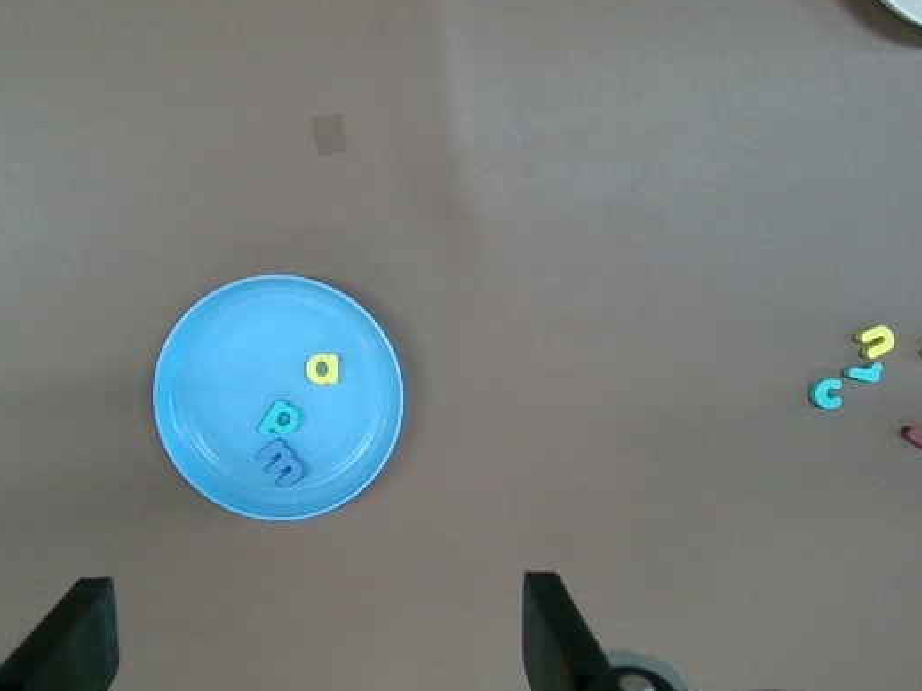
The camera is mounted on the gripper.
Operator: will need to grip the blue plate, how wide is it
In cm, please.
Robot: About 19.7 cm
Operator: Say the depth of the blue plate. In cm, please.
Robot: About 56.1 cm
